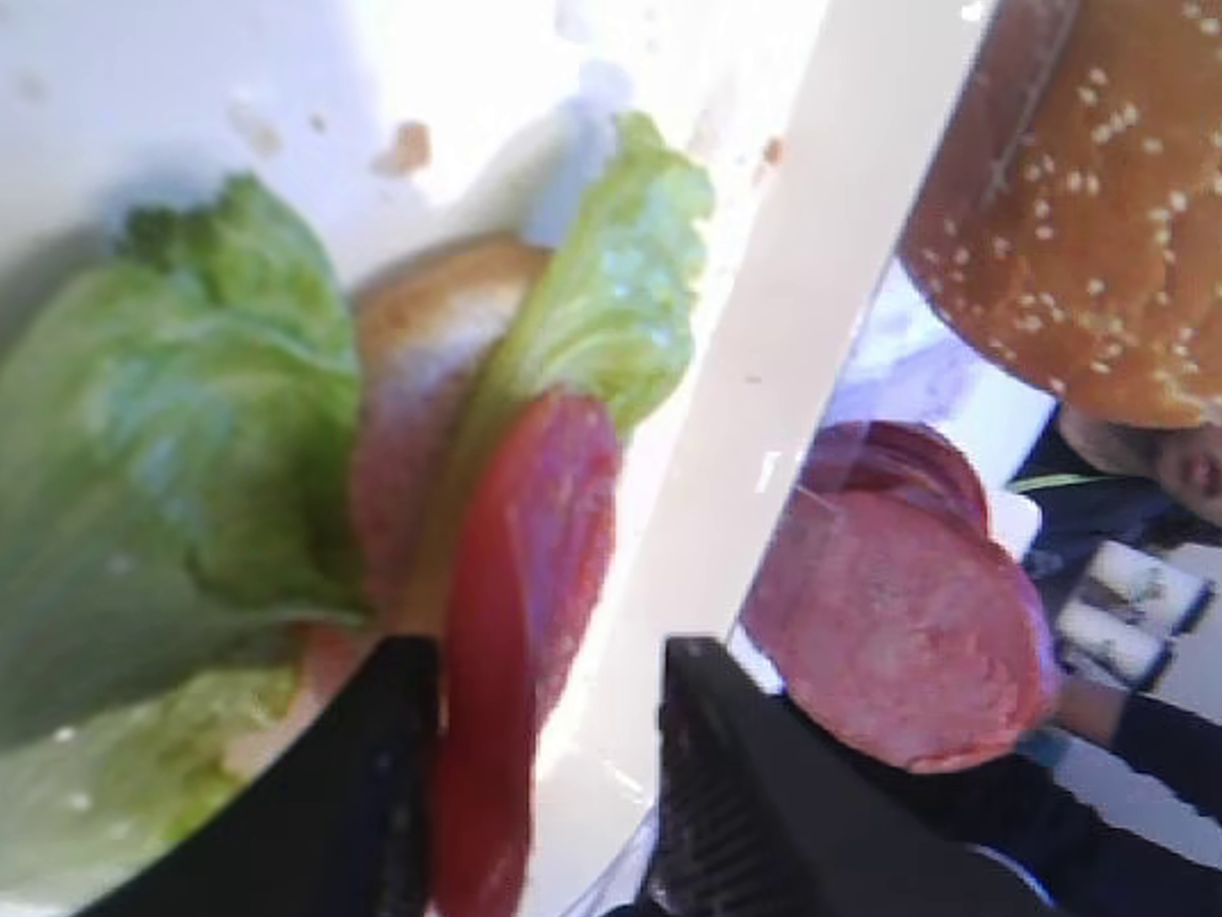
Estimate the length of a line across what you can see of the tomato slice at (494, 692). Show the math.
Physical span ~ 5.7 cm
Edge pixels: (437, 909), (574, 396)
Span in the image = sqrt((574 - 437)**2 + (909 - 396)**2) = 531 px
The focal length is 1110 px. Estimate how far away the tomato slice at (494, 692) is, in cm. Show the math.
Distance from the camera = focal length * physical span / span in the image = 1110 * 5.7 / 531 = 11.9 cm
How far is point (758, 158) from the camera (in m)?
0.195
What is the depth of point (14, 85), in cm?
8.9
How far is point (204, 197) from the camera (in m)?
0.108
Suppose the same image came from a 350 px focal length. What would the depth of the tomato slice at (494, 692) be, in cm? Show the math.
Distance from the camera = focal length * physical span / span in the image = 350 * 5.7 / 531 = 3.8 cm
